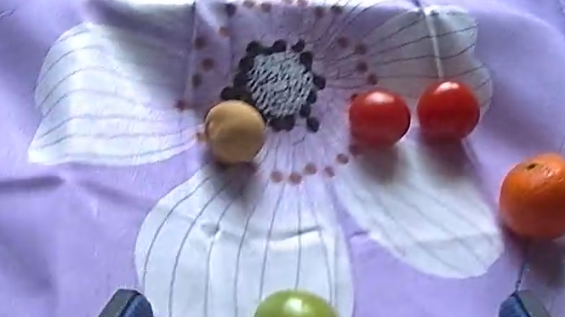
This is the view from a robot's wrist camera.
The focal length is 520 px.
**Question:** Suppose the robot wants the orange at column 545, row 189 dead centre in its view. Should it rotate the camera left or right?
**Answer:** right

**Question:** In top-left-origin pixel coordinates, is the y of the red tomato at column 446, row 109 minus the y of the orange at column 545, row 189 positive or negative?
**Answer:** negative

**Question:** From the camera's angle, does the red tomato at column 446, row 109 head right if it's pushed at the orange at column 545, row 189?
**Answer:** yes

